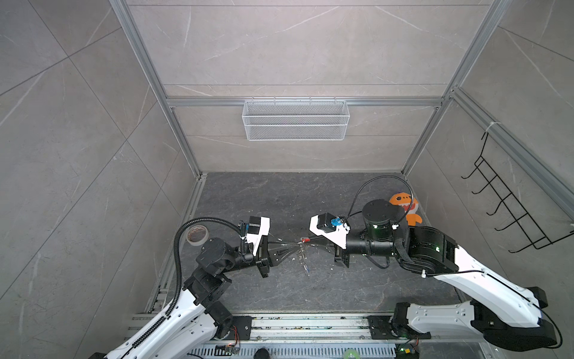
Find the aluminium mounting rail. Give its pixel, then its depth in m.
(305, 335), 0.739 m
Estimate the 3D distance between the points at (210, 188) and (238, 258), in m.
0.73
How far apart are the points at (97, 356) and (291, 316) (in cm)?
53.5
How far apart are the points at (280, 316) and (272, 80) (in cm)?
90.6
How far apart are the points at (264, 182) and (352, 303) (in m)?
0.71
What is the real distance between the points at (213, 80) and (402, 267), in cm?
91.8
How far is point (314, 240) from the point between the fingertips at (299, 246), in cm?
5.8
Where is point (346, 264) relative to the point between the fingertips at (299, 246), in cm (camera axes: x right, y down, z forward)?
10.1, 2.2, -6.8
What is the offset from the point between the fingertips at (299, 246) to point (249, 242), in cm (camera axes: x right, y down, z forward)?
-11.8, -1.7, -3.1
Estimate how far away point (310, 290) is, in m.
0.83
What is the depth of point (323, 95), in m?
0.93
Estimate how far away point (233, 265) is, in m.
0.53
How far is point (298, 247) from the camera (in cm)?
54.2
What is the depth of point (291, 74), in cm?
86.0
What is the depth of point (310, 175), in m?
1.23
